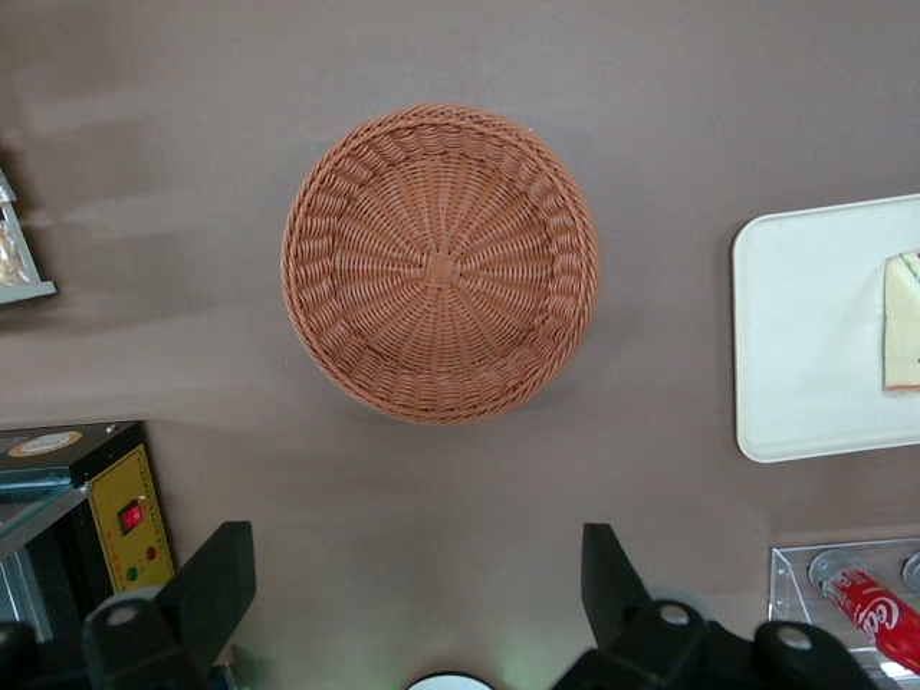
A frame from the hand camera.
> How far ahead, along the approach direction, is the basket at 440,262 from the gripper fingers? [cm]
40.7 cm.
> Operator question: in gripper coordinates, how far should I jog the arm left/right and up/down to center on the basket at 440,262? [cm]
Left by 0.9 cm and up by 7.5 cm.
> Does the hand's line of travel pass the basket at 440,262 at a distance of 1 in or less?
No.
